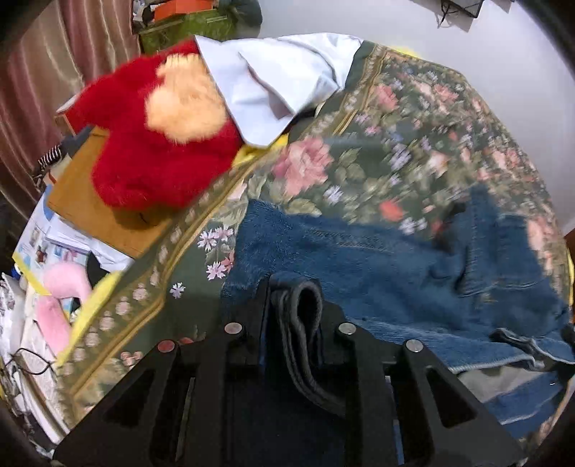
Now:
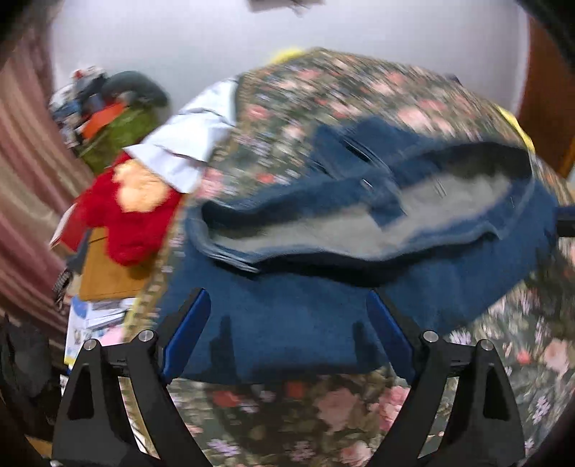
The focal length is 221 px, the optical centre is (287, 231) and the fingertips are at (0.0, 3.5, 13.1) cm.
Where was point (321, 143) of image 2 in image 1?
[480, 218]
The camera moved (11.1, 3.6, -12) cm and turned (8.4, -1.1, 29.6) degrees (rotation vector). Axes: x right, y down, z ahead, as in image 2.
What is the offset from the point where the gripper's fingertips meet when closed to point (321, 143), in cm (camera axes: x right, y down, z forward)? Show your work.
Same point in image 1: (480, 218)
Lens distortion: too large to triangulate
Depth ≈ 27.1 cm
Right of the camera ≈ 4.5 cm
Down from the camera ≈ -11.6 cm
Offset = (right, down, depth) - fingertips = (4.5, -11.6, 27.1) - (0.0, 3.5, 13.1) = (4.5, -15.1, 14.0) cm
Is that point where the fingertips would close? no
